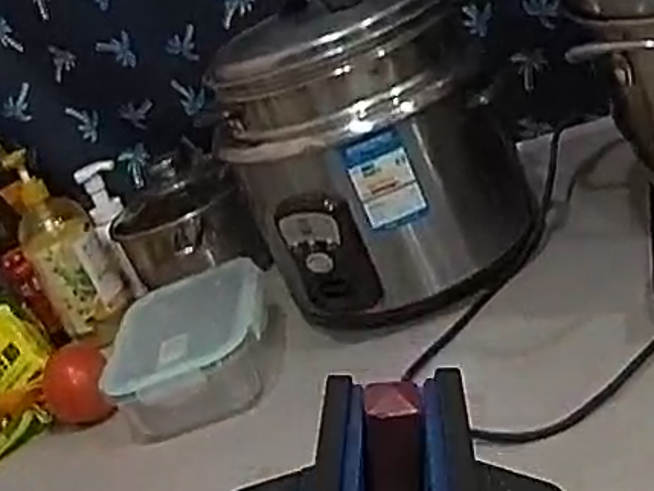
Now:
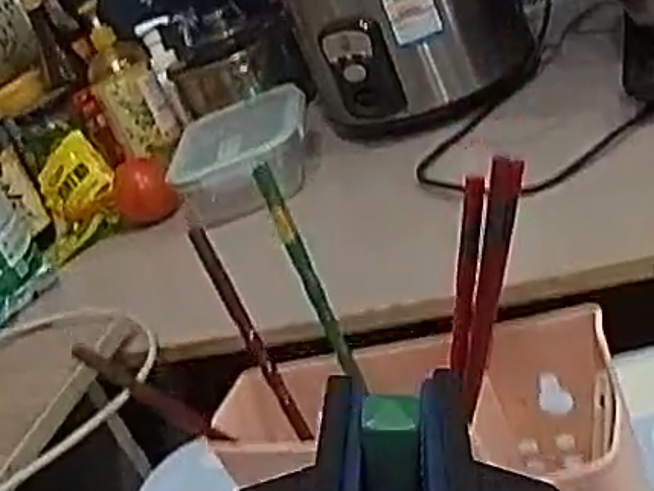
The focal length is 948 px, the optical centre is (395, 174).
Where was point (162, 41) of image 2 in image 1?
[106, 188]
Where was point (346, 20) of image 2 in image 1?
[308, 199]
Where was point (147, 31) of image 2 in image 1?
[88, 177]
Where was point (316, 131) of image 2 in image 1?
[279, 315]
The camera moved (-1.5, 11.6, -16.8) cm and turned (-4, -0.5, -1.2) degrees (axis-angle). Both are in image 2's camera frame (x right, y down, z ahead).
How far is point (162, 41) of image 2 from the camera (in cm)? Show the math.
Match in image 1: (106, 188)
Lens distortion: too large to triangulate
Estimated depth ≈ 127.6 cm
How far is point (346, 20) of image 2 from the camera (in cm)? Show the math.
Match in image 1: (308, 199)
Lens distortion: small
Corrected for the turn = (308, 199) rotated by (4, 0.5, 1.2) degrees = (316, 131)
Parallax in y = 131 - 20 = 111 px
Pixels from centre = 131 - 174 = -43 px
Depth = (focal length * move down - pixels from centre * move ahead) / parallax = (948 * 11.6 - (-43) * (-16.8)) / 111 = (10996.8 - 722.4) / 111 = 10274.4 / 111 = 92.6 cm
